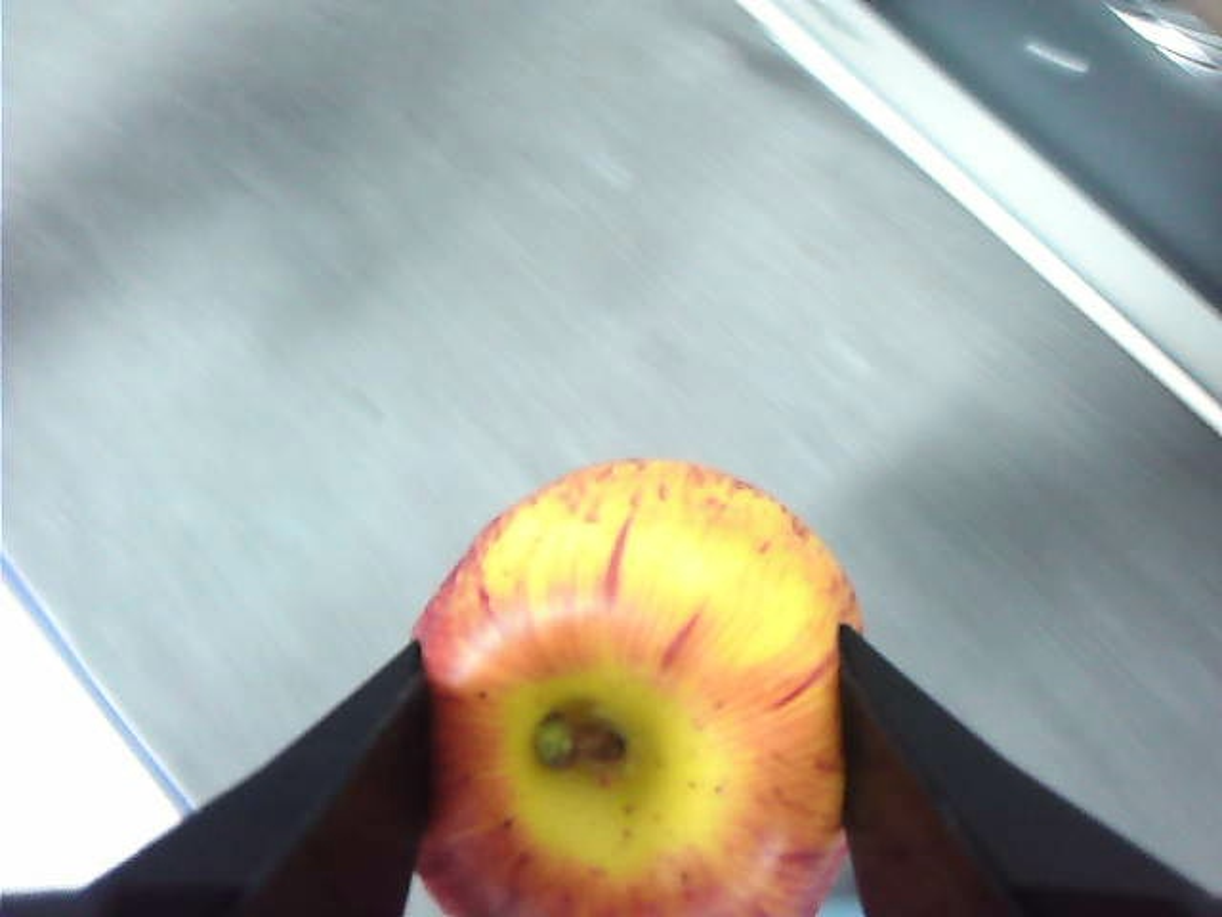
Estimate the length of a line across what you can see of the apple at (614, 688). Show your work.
Physical span ≈ 4.8 cm
Opposite edges: (430, 688), (837, 688)
Apparent span = 837 − 430 = 407 px
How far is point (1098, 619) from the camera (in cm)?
29.1
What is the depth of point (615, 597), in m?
0.093
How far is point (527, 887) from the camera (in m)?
0.091
